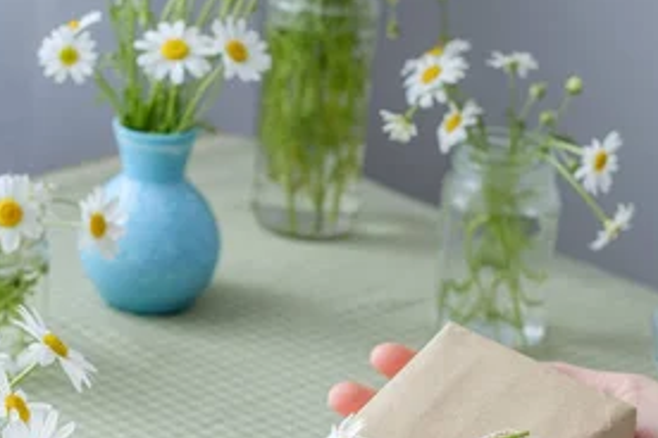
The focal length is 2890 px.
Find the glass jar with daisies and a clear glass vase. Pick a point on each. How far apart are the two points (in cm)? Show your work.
Glass jar with daisies: pixel (504, 189), depth ≈ 177.9 cm
Clear glass vase: pixel (315, 110), depth ≈ 189.1 cm
Offset in the image plane ≈ 13.0 cm
Depth offset = 189.1 - 177.9 = 11.2 cm
Distance = √(offset in the image plane² + depth offset²) = √(13.0² + 11.2²) = 17.2 cm
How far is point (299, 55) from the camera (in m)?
1.87
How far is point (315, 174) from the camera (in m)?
1.94
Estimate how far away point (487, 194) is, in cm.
178.0
